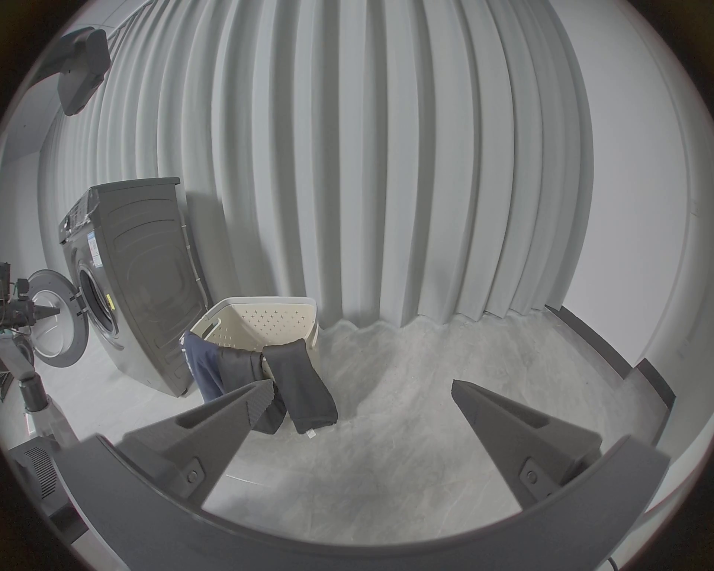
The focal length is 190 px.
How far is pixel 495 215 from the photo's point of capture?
2.573ft

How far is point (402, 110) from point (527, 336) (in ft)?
4.471

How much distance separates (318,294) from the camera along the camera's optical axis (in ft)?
3.095

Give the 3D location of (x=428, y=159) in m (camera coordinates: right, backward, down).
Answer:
(0.304, -0.712, -0.540)

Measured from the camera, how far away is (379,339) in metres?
0.986

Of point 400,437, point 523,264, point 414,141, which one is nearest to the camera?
point 400,437

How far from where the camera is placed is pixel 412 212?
775 millimetres

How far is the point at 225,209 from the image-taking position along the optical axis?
732 millimetres

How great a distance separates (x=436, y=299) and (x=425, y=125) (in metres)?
0.845

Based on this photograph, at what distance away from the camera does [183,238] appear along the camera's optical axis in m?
0.654

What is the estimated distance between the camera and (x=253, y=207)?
828 millimetres

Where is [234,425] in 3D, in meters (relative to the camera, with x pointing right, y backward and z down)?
(-0.052, -0.061, 0.059)

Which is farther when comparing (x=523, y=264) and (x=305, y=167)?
(x=523, y=264)

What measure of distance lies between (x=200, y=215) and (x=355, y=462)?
1.210m

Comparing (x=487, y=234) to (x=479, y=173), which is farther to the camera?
(x=487, y=234)

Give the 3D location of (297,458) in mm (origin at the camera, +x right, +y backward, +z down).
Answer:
(-187, -458, 540)

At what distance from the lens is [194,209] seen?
0.729 meters

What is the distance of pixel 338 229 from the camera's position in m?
0.875

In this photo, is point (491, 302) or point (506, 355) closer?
point (506, 355)

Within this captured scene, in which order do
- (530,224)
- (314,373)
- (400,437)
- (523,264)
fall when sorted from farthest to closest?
(523,264) > (530,224) > (400,437) > (314,373)

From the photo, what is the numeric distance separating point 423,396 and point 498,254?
30.59 inches

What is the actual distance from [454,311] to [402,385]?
24.04 inches

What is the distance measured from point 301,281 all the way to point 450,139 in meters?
0.977
